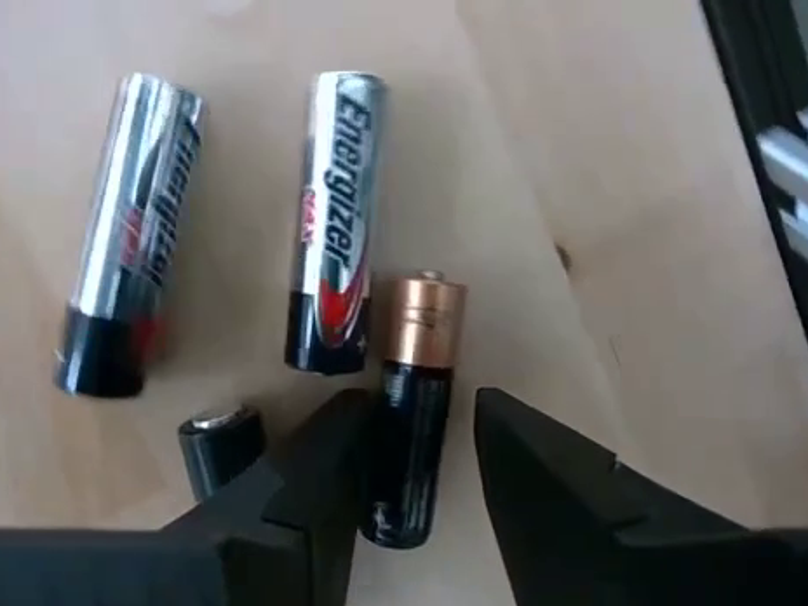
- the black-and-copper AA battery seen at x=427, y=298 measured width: 1.1 centimetres
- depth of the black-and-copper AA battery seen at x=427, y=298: 9.5 centimetres
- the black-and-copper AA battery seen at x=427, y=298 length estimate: 4.8 centimetres
